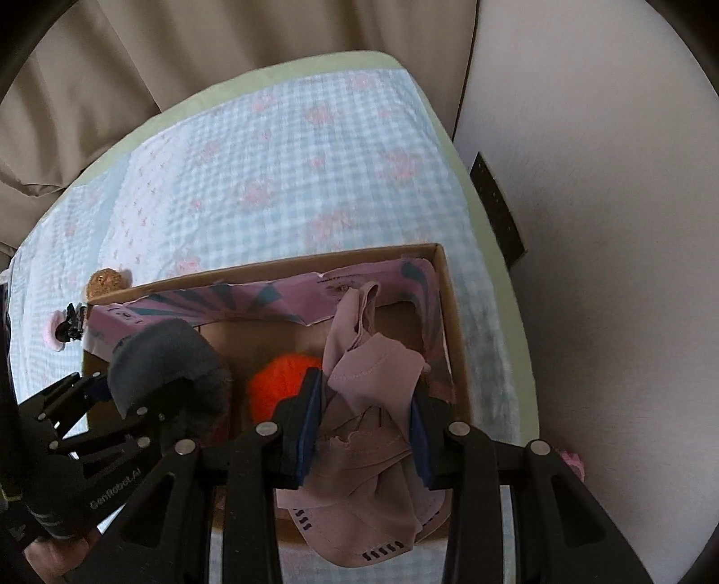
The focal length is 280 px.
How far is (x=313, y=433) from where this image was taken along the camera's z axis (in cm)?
8.9

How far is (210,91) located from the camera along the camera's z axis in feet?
1.243

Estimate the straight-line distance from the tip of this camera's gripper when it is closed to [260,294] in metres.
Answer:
0.093

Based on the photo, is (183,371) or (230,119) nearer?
(183,371)

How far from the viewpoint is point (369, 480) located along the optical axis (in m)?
0.096

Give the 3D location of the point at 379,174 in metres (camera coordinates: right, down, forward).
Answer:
(0.019, -0.140, 0.271)

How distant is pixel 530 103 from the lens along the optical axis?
26.3cm

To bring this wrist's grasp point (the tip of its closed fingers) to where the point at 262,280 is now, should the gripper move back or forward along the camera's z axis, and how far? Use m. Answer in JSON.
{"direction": "forward", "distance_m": 0.034}

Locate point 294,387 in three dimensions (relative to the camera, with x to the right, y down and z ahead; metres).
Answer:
(-0.045, 0.055, 0.178)

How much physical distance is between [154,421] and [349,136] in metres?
0.338

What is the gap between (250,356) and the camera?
0.757ft

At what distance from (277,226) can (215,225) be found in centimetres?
8.5

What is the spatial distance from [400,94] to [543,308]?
0.396 meters

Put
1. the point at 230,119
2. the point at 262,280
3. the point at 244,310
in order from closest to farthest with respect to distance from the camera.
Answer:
the point at 262,280, the point at 244,310, the point at 230,119

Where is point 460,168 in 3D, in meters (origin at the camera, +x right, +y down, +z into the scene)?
(0.112, -0.155, 0.272)

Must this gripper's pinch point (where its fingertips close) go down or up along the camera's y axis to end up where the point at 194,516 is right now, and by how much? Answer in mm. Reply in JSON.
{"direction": "down", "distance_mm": 17}

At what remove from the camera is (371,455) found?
3.92 inches

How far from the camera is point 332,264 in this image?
159 mm

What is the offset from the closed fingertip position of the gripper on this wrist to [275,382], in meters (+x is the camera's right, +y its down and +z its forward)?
(-0.060, 0.017, 0.052)

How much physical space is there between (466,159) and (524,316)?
38.0 cm

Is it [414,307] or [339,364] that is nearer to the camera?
[339,364]

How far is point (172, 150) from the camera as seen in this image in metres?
0.334

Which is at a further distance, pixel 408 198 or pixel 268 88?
pixel 268 88

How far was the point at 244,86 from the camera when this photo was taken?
359 millimetres

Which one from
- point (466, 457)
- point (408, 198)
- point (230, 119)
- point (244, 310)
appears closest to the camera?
point (466, 457)

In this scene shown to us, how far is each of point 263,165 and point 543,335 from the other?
0.492m

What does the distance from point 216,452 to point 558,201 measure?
42.9cm
